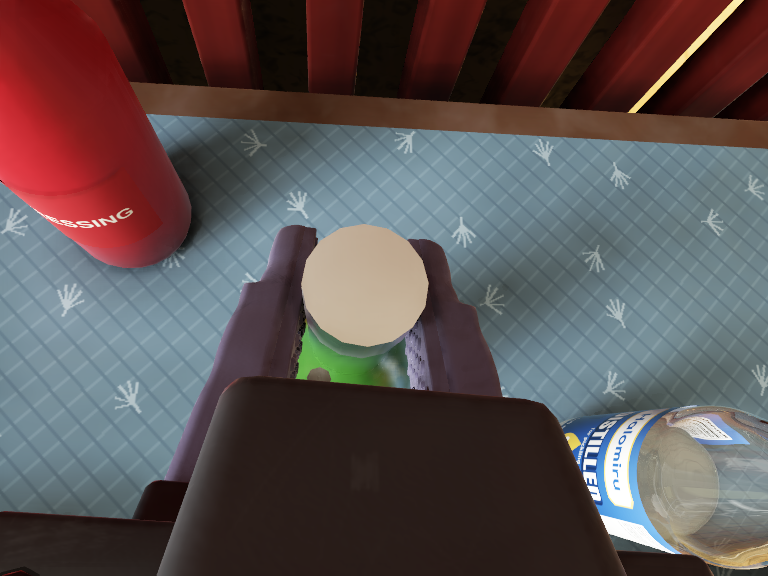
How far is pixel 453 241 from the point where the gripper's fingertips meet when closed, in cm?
23.7

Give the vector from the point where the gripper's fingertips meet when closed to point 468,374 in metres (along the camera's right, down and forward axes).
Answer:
(0.024, 0.026, -0.061)

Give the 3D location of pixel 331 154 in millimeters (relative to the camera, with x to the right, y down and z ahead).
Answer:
(-38, -98, 404)

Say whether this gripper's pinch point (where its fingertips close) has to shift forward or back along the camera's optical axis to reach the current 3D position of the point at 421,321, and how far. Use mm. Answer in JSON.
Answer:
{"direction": "back", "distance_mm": 44}

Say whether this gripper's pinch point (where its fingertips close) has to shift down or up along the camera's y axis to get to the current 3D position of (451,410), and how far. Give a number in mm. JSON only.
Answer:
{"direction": "down", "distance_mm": 20}

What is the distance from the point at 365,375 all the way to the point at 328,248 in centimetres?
6.5

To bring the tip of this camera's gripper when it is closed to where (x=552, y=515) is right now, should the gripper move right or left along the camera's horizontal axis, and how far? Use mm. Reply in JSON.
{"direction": "right", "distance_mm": 20}

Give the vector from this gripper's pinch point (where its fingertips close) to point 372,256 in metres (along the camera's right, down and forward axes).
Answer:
(0.005, 0.002, -0.047)

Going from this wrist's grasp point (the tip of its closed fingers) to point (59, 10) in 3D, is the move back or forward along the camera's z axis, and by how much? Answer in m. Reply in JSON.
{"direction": "forward", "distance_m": 0.034}

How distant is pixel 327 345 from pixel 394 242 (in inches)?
1.14

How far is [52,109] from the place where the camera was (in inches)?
8.19

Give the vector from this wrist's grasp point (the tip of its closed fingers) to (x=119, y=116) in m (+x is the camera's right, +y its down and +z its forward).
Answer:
(-0.107, -0.065, 0.072)

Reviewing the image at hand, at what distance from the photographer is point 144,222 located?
30.8 centimetres

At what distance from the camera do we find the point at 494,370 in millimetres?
111

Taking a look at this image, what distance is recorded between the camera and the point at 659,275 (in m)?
0.408

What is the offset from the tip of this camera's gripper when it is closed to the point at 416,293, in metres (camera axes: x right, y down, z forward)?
(0.015, 0.010, -0.048)

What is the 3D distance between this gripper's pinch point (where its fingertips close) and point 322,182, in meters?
0.241

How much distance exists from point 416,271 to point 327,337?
0.080ft

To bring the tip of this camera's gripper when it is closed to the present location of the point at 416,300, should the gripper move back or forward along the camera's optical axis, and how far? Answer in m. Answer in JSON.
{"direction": "back", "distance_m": 0.048}

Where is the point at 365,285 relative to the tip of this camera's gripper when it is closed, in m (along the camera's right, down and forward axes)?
(0.003, 0.009, -0.049)
